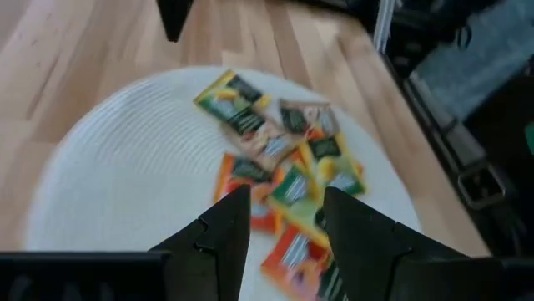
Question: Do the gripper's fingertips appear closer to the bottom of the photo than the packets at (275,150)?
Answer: Yes.

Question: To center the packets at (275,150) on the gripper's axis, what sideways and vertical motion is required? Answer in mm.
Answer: Left by 4mm; down by 44mm.

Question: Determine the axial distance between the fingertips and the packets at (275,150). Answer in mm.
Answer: 182mm.

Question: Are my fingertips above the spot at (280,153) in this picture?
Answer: No.

